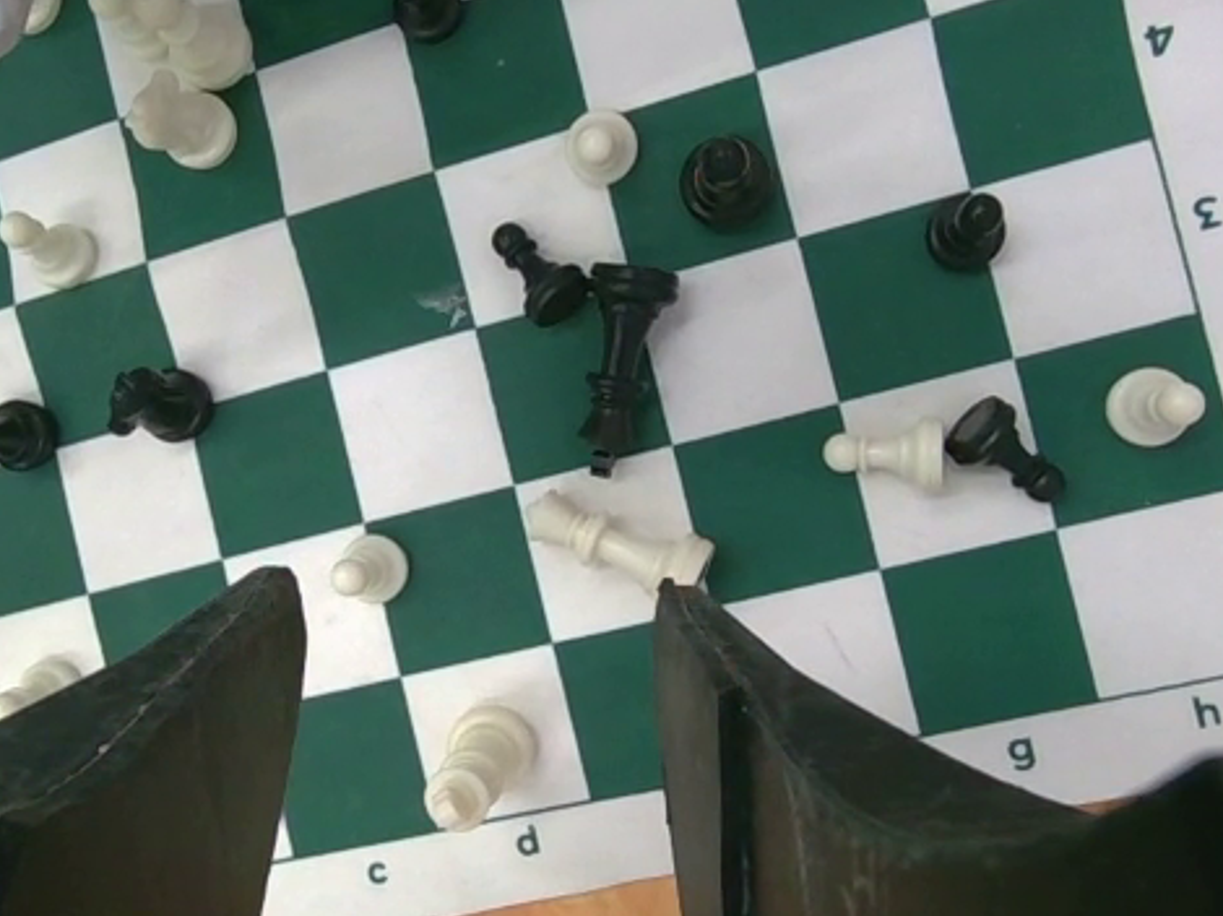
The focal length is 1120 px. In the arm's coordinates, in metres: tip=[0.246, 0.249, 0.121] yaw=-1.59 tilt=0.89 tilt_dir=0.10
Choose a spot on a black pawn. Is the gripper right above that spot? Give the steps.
Black pawn: pixel (984, 441)
Spot straight below the gripper: (561, 551)
Error right in the image ~ 0.088 m
Error up in the image ~ 0.023 m
Image right, in the arm's axes = (cos(yaw), sin(yaw)) = (cos(-1.59), sin(-1.59)) = (-0.019, -1.000)
Image up, in the arm's axes = (-sin(yaw), cos(yaw)) = (1.000, -0.019)
Move = error right * image right + error up * image up = 0.088 * (-0.019, -1.000) + 0.023 * (1.000, -0.019) = (0.021, -0.088) m
Target = tip + move = (0.246, 0.249) + (0.021, -0.088) = (0.267, 0.161) m
Length of the move = sqrt(0.021**2 + (-0.088)**2) = 0.090 m
Lined up (within 0.02 m)? 0.090 >= 0.02, so no
